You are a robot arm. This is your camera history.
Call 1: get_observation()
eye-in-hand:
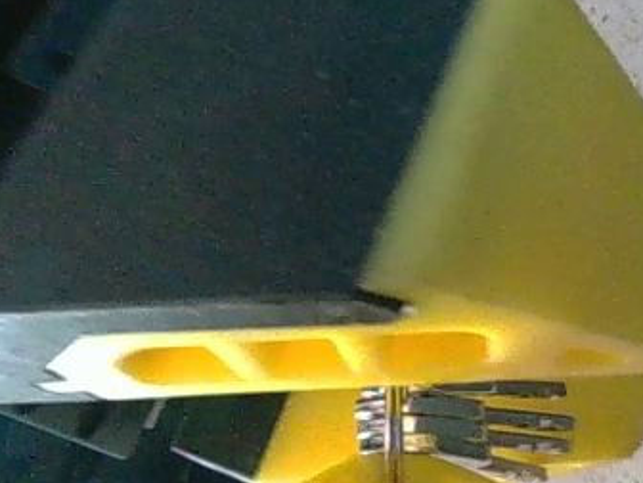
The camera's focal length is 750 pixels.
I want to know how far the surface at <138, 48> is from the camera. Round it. Roughly 6 cm
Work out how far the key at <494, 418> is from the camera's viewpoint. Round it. Roughly 11 cm
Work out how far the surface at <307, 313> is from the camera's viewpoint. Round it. Roughly 5 cm
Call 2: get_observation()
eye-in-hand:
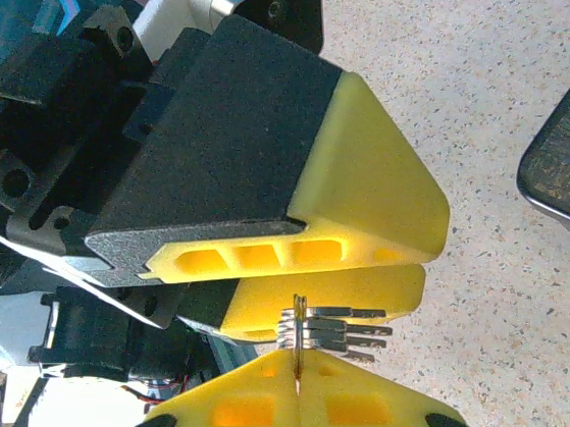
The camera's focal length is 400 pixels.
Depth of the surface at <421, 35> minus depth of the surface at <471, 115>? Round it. Roughly 6 cm
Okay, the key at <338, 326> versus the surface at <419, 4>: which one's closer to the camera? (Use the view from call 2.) The key at <338, 326>
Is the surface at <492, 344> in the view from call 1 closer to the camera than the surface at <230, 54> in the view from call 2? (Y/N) Y
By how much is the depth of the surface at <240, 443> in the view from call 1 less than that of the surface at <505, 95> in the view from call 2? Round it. 13 cm
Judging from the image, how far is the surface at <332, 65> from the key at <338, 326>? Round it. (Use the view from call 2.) Roughly 6 cm
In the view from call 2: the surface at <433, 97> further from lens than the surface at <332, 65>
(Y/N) Y
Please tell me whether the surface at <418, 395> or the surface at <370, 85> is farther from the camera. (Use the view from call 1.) The surface at <418, 395>
